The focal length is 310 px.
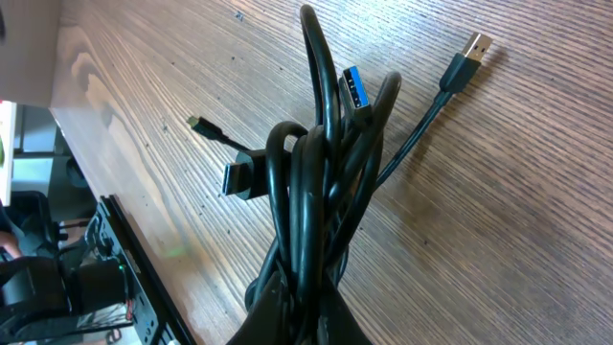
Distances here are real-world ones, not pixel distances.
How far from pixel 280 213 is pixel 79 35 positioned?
0.69m

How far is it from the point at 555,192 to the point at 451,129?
6.0 cm

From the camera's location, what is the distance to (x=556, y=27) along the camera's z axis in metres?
0.15

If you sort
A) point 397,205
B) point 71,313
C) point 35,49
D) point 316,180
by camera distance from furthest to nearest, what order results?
point 35,49 → point 71,313 → point 397,205 → point 316,180

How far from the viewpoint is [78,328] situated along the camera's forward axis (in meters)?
0.36

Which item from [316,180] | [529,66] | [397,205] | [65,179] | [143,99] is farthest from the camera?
[65,179]

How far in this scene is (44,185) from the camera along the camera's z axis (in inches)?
88.26

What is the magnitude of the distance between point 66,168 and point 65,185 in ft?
0.61

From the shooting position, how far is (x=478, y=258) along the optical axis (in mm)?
179

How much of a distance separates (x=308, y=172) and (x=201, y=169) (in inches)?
11.16

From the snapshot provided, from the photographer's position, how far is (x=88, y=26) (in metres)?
0.54

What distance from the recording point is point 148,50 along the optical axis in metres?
0.41

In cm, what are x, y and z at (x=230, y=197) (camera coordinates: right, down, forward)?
(-7.5, 2.7, 31.8)

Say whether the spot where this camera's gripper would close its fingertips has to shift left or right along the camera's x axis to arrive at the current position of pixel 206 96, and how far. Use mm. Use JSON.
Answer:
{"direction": "left", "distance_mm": 104}

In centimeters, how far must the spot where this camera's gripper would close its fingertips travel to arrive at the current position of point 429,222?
12.8

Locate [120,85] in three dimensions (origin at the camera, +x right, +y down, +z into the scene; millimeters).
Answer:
(-280, -132, 471)

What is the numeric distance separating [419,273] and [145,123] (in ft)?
1.29

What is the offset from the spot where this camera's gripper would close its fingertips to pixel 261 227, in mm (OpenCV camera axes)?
(-40, 17, 197)

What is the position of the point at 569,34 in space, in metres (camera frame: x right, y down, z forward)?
(0.129, -0.066, 0.149)

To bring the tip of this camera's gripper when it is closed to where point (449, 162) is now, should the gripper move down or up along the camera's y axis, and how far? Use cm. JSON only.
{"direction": "up", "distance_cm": 4.0}

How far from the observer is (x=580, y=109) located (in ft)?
0.48

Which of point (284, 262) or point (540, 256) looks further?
point (540, 256)

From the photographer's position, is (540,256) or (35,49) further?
(35,49)

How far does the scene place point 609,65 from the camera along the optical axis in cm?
14.1

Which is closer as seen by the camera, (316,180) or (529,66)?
(316,180)

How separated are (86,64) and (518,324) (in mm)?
700

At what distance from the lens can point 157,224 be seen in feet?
1.38
